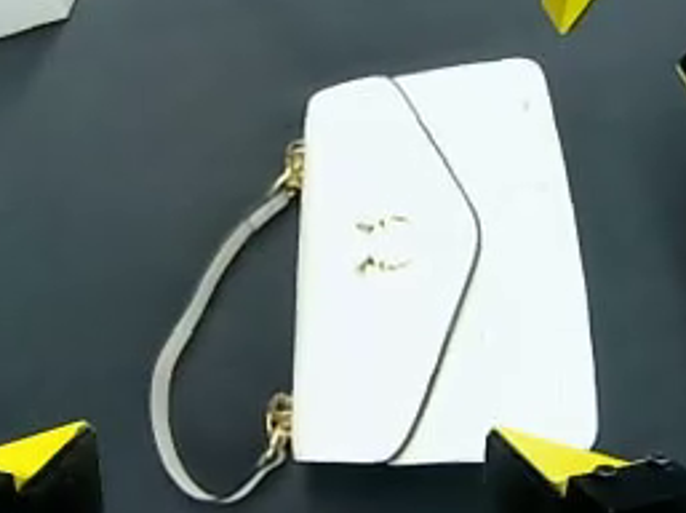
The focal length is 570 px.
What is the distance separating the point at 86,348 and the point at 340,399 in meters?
0.19

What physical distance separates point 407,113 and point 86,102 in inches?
11.09

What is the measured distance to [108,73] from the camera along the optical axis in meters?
0.43

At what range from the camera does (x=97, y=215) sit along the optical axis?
1.228 feet

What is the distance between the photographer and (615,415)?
0.27m

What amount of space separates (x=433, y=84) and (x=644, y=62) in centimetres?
17.5

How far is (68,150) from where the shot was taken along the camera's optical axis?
405 millimetres

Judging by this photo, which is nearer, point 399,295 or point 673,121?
point 399,295

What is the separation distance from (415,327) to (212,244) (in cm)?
15.7

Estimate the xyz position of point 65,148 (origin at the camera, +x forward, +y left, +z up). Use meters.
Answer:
(0.407, 0.220, 0.086)

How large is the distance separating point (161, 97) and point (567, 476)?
1.299ft

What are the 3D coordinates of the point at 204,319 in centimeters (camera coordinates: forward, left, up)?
(33.0, 8.2, -3.8)

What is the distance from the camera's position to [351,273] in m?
0.26

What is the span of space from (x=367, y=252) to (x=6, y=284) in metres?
0.28

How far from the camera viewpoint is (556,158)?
0.859 ft

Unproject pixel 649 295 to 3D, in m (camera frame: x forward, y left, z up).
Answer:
(0.286, -0.174, -0.022)

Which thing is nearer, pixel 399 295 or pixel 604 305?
pixel 399 295

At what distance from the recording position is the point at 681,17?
0.35m

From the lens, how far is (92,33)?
455mm

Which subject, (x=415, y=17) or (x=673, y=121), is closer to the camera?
(x=673, y=121)

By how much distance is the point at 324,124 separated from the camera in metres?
0.30

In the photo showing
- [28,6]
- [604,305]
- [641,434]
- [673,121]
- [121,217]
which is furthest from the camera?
[28,6]

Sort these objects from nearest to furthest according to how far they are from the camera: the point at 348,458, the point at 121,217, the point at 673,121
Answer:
the point at 348,458 < the point at 673,121 < the point at 121,217
